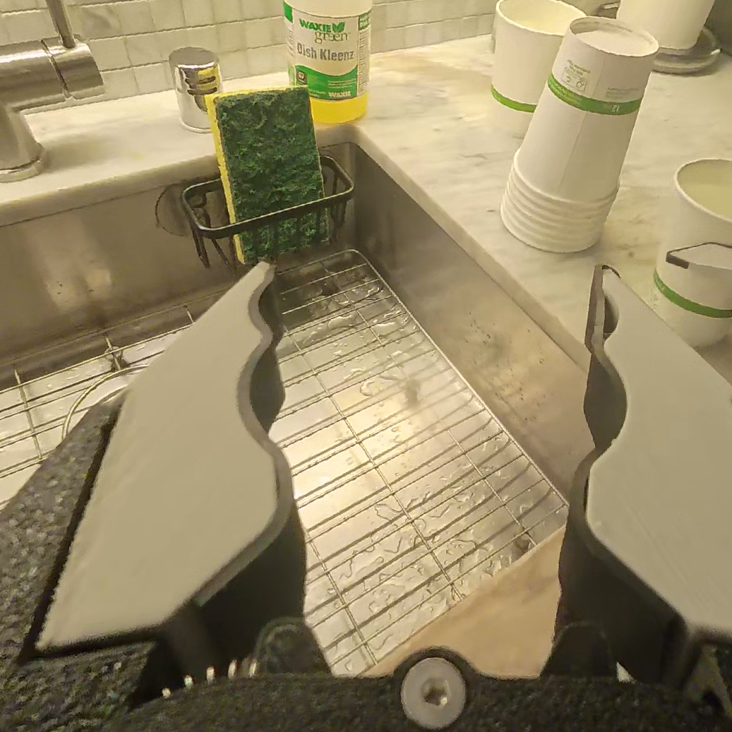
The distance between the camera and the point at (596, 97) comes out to 35 cm.
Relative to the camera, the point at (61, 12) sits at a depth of 42 cm.
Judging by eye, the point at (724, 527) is 7 cm from the camera.
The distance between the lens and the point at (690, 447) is 8 cm.
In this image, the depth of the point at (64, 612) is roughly 7 cm.
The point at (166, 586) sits 7 cm from the camera.
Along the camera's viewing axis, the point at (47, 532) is 8 cm out.
